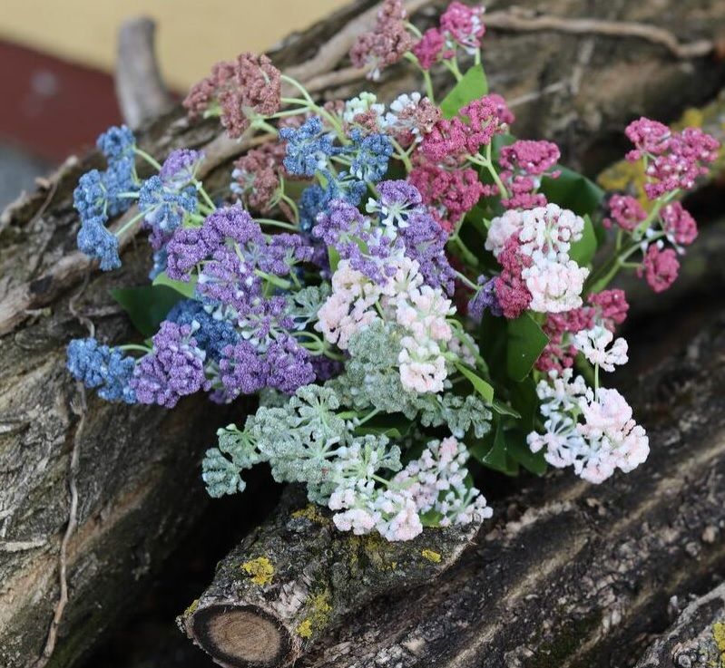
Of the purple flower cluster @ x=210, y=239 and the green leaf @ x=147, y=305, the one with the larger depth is the green leaf.
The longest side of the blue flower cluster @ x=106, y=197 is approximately 95 mm.
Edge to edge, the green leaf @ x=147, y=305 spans 35 mm.
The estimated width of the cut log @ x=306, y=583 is 83 mm.
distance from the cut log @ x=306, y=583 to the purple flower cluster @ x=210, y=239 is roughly 225 mm
